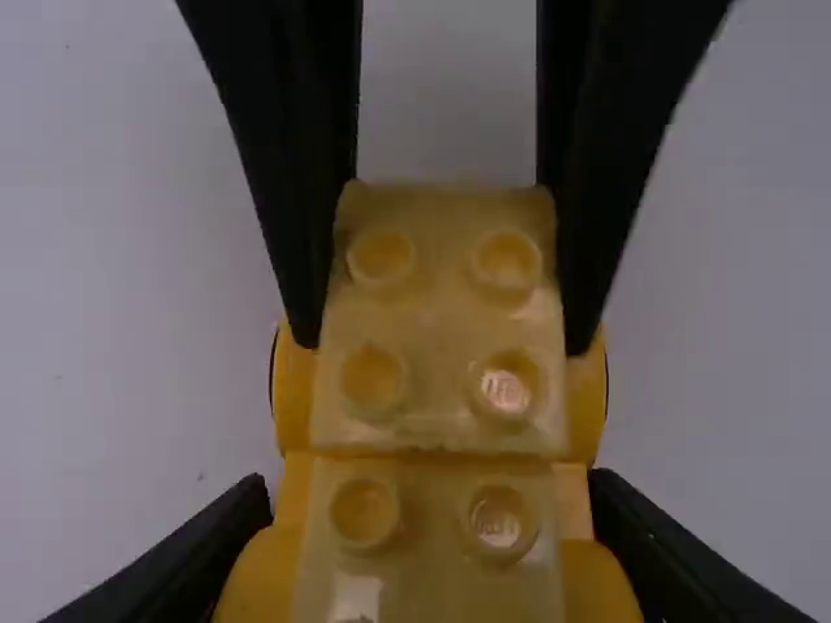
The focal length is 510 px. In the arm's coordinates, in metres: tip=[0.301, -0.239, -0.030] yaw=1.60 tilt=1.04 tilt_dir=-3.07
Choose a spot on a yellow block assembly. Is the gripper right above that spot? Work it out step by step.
Yellow block assembly: at (442, 409)
Spot straight below the gripper: (429, 500)
Offset right in the picture ≈ 0.004 m
Offset up in the picture ≈ 0.003 m
Picture right, in the arm's axes = (cos(yaw), sin(yaw)) = (cos(1.60), sin(1.60)) = (-0.029, 1.000)
Picture up, in the arm's axes = (-sin(yaw), cos(yaw)) = (-1.000, -0.029)
Move = offset right · picture right + offset up · picture up = 0.004 · (-0.029, 1.000) + 0.003 · (-1.000, -0.029) = (-0.003, 0.004) m
Goal = tip + move = (0.301, -0.239) + (-0.003, 0.004) = (0.298, -0.235) m
Length of the move = √((-0.003)² + 0.004²) = 0.005 m
Lined up (within 0.02 m)? 0.005 < 0.02, so yes
